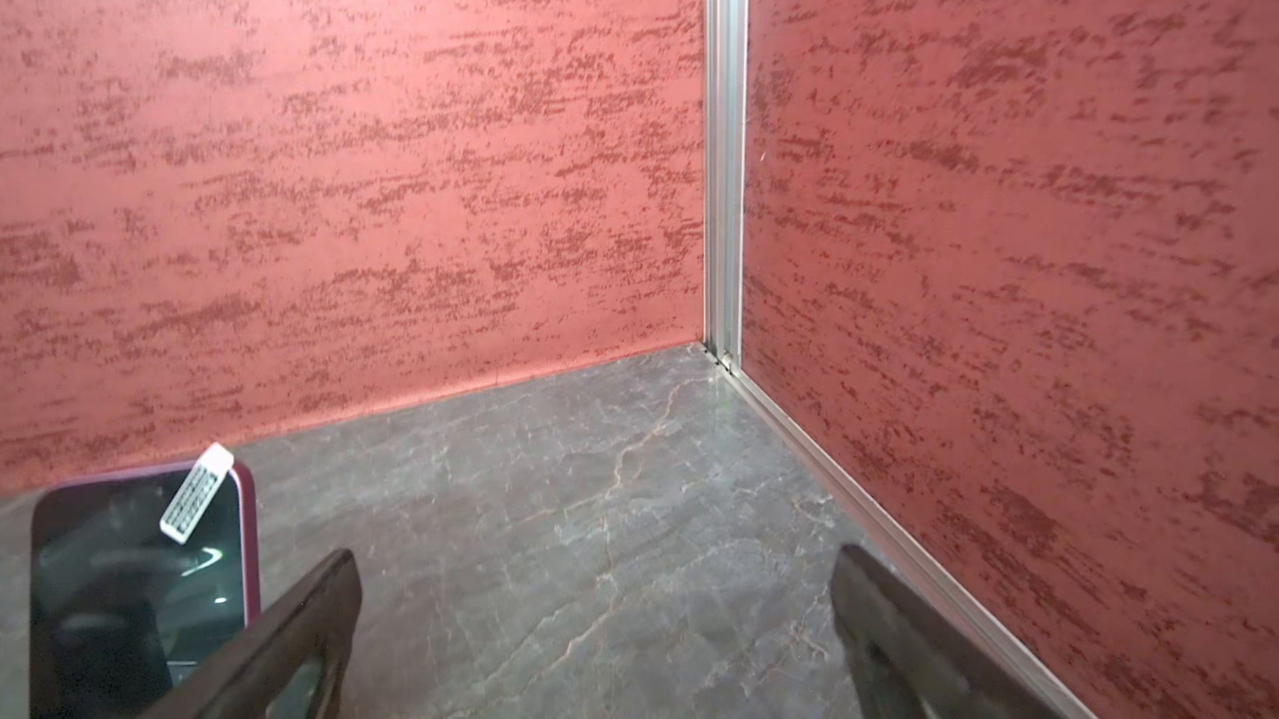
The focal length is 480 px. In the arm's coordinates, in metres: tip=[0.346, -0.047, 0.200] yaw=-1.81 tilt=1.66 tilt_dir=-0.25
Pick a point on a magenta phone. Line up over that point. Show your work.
Magenta phone: pixel (138, 602)
Where the gripper would land: below the image
Gap right in the image ≈ -0.157 m
Gap up in the image ≈ 0.048 m
Image right, in the arm's axes = (cos(yaw), sin(yaw)) = (cos(-1.81), sin(-1.81)) = (-0.237, -0.972)
Image up, in the arm's axes = (-sin(yaw), cos(yaw)) = (0.972, -0.237)
Move = gap right × image right + gap up × image up = -0.157 × (-0.237, -0.972) + 0.048 × (0.972, -0.237) = (0.084, 0.141) m
Target = tip + move = (0.346, -0.047) + (0.084, 0.141) = (0.430, 0.094) m
Distance to move = √(0.084² + 0.141²) = 0.164 m
Lined up before moving (within 0.02 m)? 0.164 ≥ 0.02, so no
